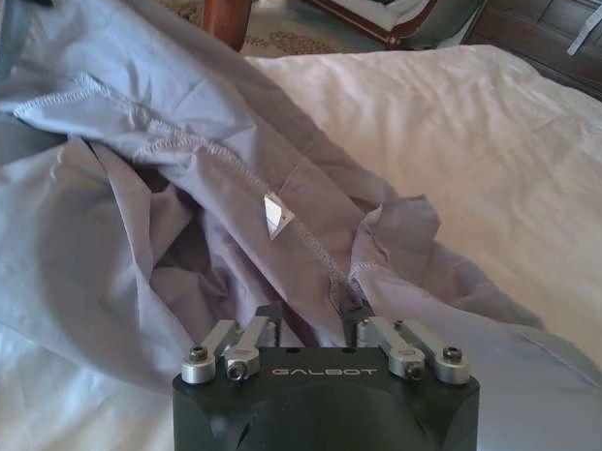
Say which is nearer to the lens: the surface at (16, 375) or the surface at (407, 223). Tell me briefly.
The surface at (16, 375), it seems.
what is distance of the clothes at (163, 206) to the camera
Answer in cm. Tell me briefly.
Depth: 26.7cm.
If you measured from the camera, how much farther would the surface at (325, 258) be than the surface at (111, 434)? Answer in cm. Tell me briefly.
The surface at (325, 258) sits 6.8cm further back.
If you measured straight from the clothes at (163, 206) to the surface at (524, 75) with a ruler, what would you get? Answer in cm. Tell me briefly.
Somewhere around 144.8cm.
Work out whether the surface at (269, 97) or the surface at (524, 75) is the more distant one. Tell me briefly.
The surface at (524, 75) is the farther one.
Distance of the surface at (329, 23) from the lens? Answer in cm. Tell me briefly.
The depth is 361.8cm.
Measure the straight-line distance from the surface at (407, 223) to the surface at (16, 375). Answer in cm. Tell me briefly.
~32.5cm
